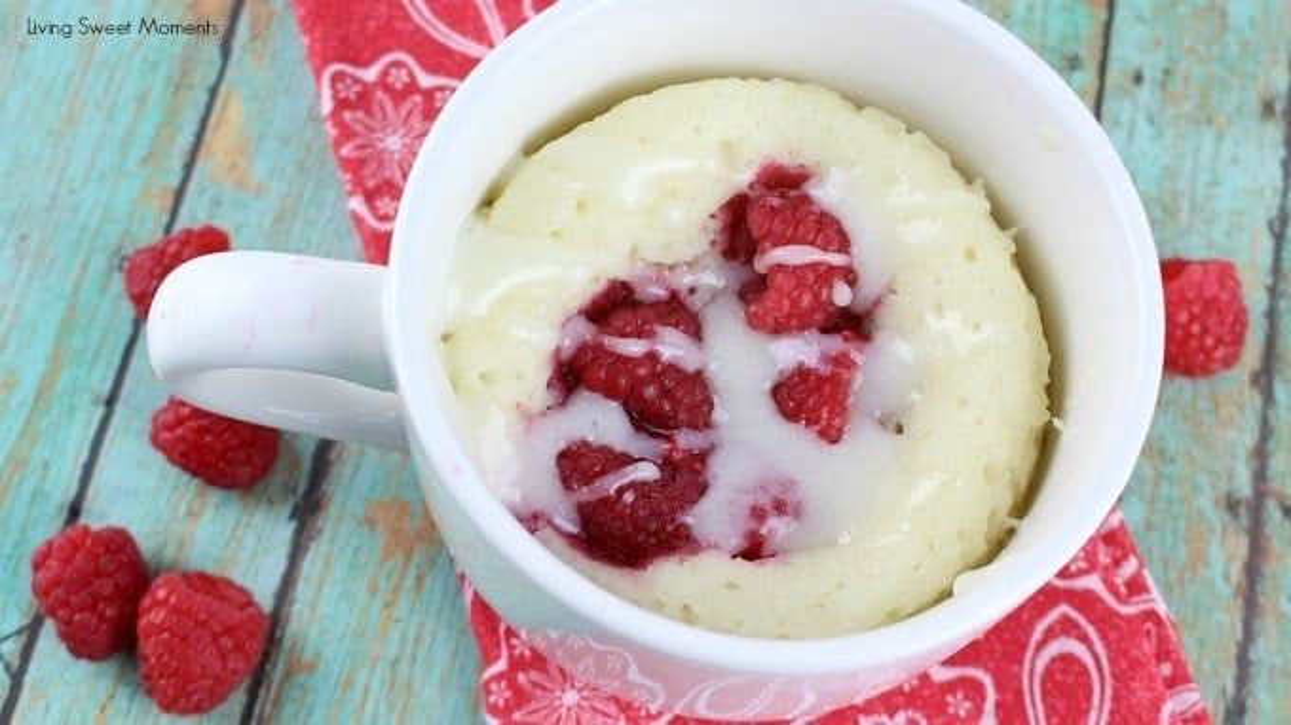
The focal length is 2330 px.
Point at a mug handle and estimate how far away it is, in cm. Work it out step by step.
Pixel: (280, 344)
Edge pixels: (152, 300), (393, 384)
Apparent span = √((393 − 152)² + (384 − 300)²) = 255 px
Physical span ≈ 3.4 cm
Depth = focal length × physical span / apparent span = 2330 × 3.4 / 255 = 31.1 cm
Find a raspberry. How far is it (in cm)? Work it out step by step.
Pixel: (786, 253)
Edge pixels: (758, 171), (819, 329)
Apparent span = √((819 − 758)² + (329 − 171)²) = 169 px
Physical span ≈ 2.4 cm
Depth = focal length × physical span / apparent span = 2330 × 2.4 / 169 = 33.1 cm
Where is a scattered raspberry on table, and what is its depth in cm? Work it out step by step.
Pixel: (198, 640)
Edge pixels: (173, 712), (219, 577)
Apparent span = √((219 − 173)² + (712 − 577)²) = 143 px
Physical span ≈ 2.3 cm
Depth = focal length × physical span / apparent span = 2330 × 2.3 / 143 = 37.5 cm
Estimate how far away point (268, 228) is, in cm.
41.5
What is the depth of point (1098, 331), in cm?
32.9
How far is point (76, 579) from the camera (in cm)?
37.8
